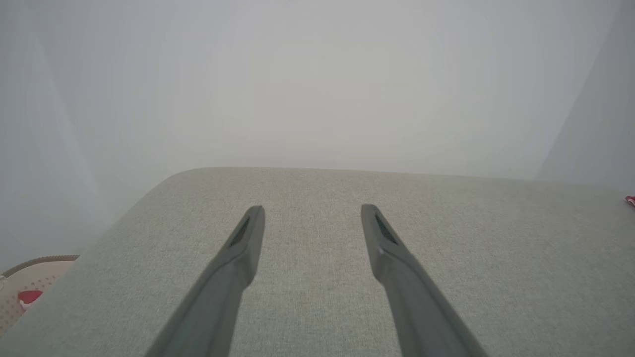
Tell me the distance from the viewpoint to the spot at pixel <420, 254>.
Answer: It's roughly 10.5 inches from the lens.
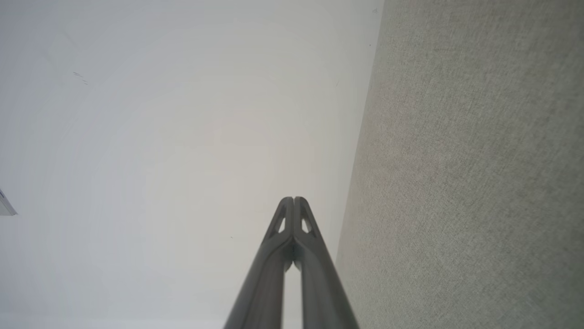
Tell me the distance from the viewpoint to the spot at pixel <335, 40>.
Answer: It's roughly 18.9 inches from the lens.
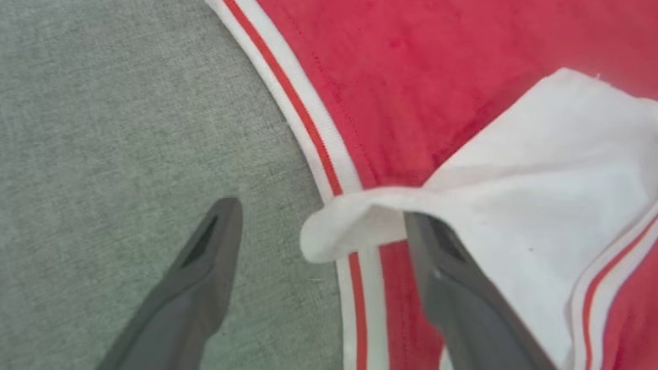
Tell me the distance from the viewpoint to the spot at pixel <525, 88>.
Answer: It's roughly 6.5 inches from the lens.
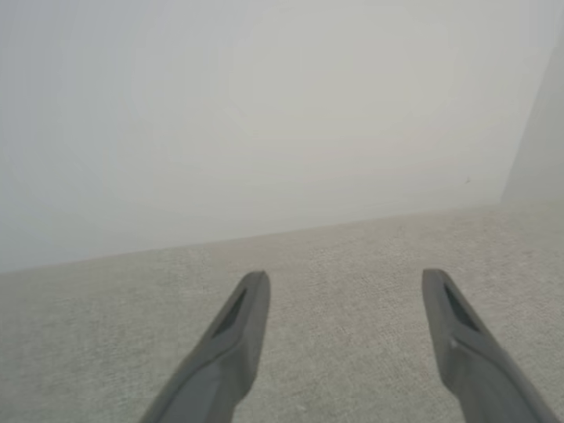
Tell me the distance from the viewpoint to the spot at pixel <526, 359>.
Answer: It's roughly 7.5 inches from the lens.
